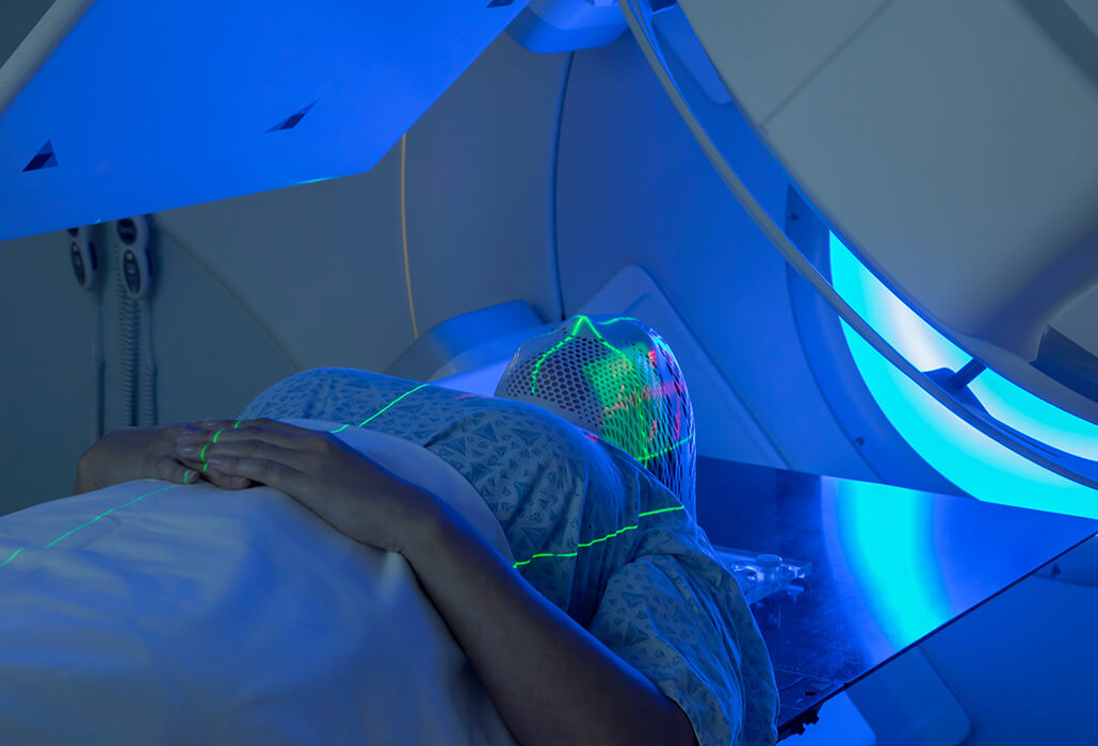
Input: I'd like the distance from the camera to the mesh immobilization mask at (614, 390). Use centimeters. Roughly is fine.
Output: approx. 188 cm
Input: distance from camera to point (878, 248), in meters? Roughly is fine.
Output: approx. 1.09 m
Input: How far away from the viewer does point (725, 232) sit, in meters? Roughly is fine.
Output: approx. 2.36 m
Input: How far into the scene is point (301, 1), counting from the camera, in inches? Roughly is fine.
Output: approx. 61 in
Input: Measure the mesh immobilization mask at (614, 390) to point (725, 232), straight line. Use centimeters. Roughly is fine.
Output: approx. 56 cm
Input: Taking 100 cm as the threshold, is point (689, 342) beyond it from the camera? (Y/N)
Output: Y
